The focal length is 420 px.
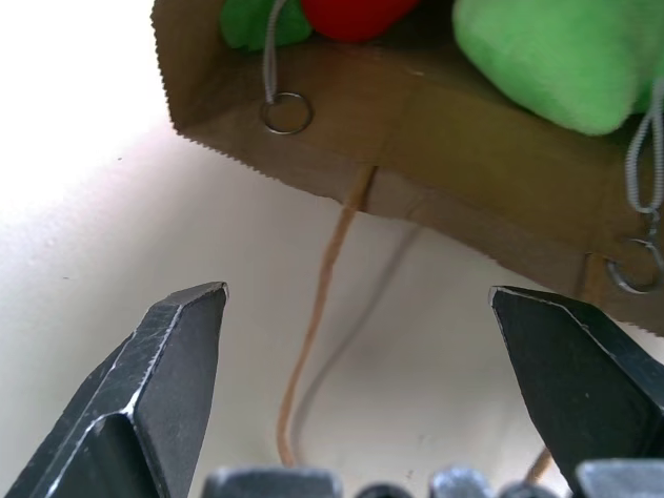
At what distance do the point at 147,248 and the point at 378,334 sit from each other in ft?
0.31

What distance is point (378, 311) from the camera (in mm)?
140

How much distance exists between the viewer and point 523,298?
0.09 meters

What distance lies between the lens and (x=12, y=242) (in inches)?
6.37

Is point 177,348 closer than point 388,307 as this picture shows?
Yes

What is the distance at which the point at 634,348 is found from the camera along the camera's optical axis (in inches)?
2.69

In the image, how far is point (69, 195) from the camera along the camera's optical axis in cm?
16.9

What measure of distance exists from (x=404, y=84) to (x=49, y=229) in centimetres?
15.0

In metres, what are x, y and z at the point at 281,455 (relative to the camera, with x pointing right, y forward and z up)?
(-0.015, 0.125, -0.063)

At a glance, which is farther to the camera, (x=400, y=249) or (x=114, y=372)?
(x=400, y=249)

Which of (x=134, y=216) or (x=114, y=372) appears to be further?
(x=134, y=216)

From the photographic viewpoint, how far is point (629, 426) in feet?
0.20

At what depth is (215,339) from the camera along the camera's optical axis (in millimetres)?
94

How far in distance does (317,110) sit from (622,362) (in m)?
0.11

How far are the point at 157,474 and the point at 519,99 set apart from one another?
14.5cm

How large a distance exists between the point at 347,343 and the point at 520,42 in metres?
0.11

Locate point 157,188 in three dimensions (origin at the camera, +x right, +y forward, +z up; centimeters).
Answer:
(-7.1, 16.8, 2.5)

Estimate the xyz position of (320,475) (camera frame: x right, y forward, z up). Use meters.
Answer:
(-0.002, 0.056, -0.031)

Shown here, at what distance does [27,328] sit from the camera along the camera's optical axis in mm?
149

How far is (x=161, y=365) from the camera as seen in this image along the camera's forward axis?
64 millimetres
